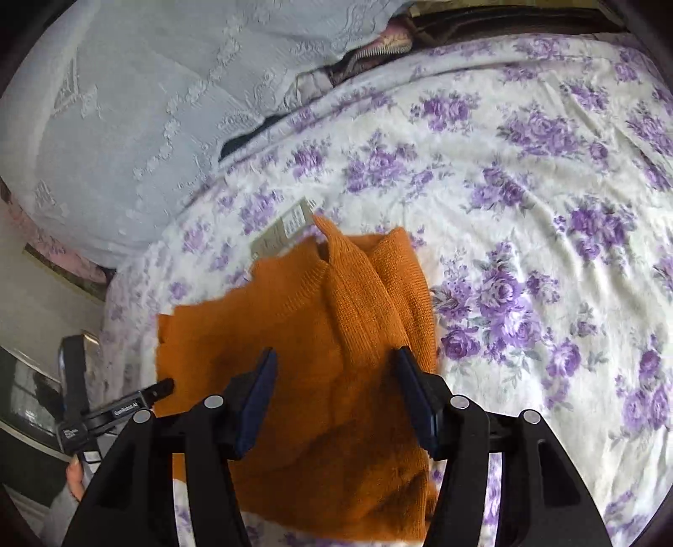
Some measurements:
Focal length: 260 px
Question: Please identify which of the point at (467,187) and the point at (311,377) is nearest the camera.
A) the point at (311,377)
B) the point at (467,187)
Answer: A)

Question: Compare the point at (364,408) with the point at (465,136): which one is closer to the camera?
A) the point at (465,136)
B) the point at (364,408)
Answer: B)

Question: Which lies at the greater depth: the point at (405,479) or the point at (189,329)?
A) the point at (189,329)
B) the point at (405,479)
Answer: A)

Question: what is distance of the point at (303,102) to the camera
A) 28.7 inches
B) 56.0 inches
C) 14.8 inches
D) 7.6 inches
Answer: C)

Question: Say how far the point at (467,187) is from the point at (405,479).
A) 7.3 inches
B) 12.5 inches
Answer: A)

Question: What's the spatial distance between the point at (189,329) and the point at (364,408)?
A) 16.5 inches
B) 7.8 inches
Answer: B)

